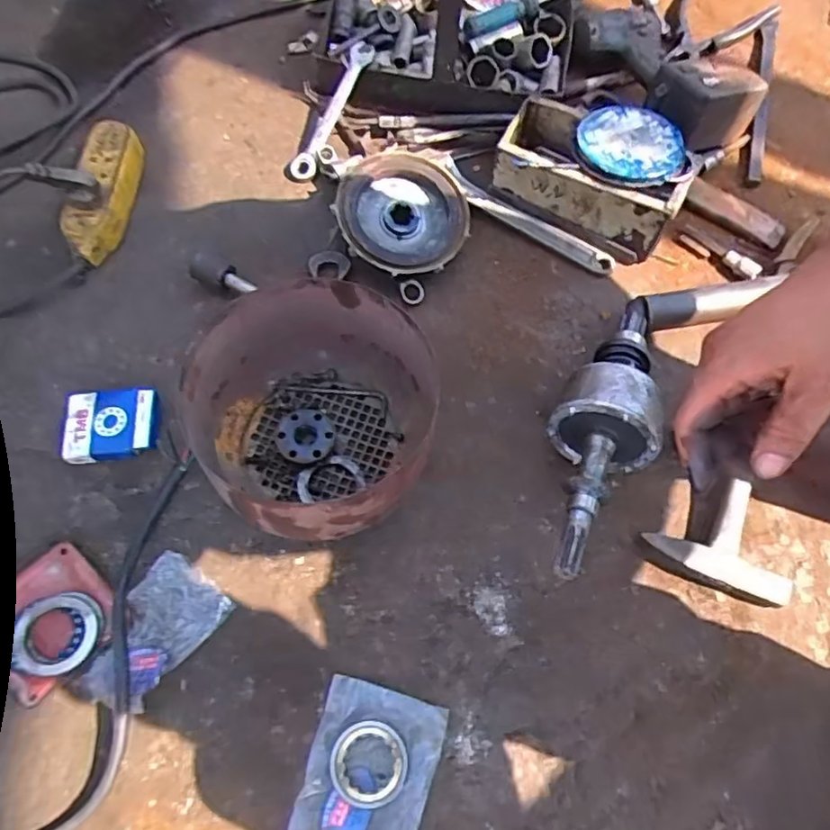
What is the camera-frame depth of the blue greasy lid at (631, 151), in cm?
69.0
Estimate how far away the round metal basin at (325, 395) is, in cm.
57.6
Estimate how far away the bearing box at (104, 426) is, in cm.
61.0
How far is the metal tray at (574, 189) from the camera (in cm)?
73.3
